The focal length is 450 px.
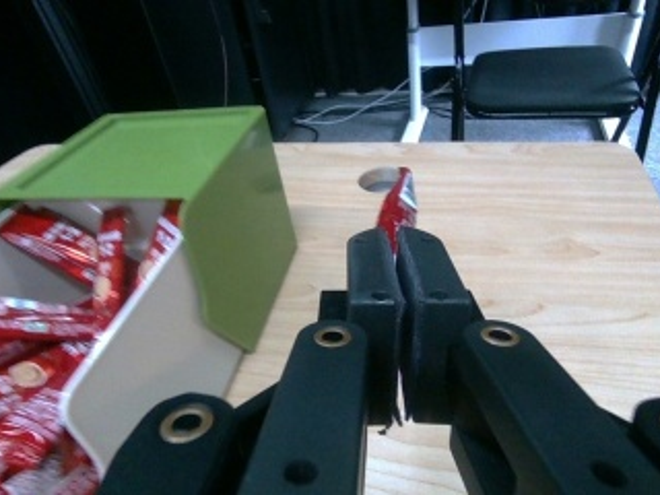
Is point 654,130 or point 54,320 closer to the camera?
point 54,320

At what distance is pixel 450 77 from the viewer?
79.40 inches

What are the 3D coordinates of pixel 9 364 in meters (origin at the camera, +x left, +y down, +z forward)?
(0.176, 0.064, 0.252)

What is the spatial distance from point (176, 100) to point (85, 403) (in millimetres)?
1576

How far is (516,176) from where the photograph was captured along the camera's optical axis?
43.5 centimetres

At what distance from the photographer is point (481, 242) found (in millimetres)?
366

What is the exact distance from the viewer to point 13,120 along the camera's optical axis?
1.27 metres

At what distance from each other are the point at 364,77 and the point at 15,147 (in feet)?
4.90

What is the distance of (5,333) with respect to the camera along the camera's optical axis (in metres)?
0.25

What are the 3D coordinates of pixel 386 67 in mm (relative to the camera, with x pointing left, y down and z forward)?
(-272, -858, 2118)

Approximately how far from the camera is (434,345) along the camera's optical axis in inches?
3.07

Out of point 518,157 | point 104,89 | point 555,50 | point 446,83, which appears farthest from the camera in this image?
point 446,83

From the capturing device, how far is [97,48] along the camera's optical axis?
149.0 centimetres

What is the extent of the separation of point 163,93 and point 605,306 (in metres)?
1.57

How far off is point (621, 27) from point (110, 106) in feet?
5.65

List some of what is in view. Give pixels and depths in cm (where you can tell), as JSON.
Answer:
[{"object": "wrapper", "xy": [399, 213]}, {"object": "box", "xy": [124, 380], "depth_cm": 19.6}]

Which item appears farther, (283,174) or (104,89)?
(104,89)

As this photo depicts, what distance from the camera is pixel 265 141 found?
12.75 inches
